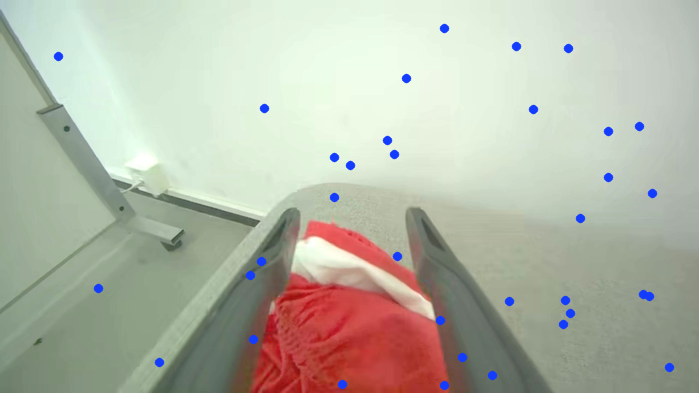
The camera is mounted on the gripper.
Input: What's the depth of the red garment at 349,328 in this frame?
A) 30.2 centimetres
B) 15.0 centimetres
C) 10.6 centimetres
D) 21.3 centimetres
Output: C) 10.6 centimetres
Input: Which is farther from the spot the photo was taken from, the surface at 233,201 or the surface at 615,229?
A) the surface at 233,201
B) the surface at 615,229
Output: A) the surface at 233,201
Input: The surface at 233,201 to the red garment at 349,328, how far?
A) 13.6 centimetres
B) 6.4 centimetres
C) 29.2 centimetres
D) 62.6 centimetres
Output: D) 62.6 centimetres
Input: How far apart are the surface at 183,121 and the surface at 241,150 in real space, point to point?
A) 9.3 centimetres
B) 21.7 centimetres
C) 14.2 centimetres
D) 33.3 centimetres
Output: C) 14.2 centimetres
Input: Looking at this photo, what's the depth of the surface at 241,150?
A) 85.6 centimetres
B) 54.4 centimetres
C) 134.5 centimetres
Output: B) 54.4 centimetres
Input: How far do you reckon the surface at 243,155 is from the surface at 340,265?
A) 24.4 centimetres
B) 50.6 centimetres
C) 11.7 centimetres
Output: B) 50.6 centimetres
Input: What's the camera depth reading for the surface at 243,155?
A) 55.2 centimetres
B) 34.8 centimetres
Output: A) 55.2 centimetres
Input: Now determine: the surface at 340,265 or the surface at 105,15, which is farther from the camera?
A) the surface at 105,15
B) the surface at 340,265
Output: A) the surface at 105,15
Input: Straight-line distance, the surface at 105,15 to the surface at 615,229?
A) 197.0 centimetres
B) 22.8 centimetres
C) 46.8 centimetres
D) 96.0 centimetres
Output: D) 96.0 centimetres
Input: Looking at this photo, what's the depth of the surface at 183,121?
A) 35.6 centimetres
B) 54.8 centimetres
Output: B) 54.8 centimetres
